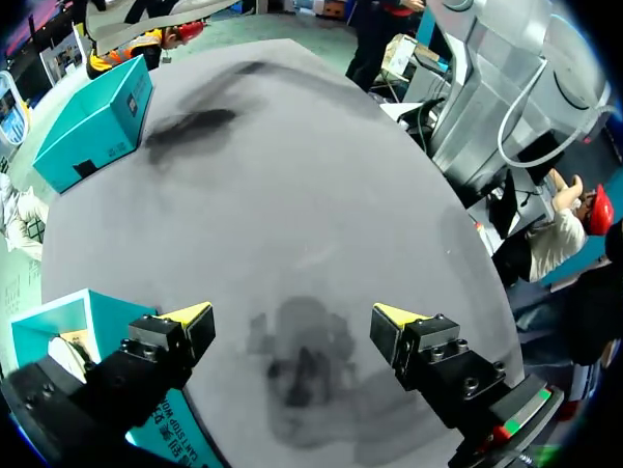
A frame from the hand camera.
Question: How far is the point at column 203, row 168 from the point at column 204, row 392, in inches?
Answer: approximately 14.5 in

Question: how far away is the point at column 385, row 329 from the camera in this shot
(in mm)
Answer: approximately 95 mm

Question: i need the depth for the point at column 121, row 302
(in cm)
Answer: approximately 18.3 cm

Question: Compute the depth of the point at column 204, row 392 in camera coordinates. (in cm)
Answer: approximately 21.2 cm

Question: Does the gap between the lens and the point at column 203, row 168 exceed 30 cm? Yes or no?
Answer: yes

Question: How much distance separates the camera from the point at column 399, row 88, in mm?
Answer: approximately 1848 mm

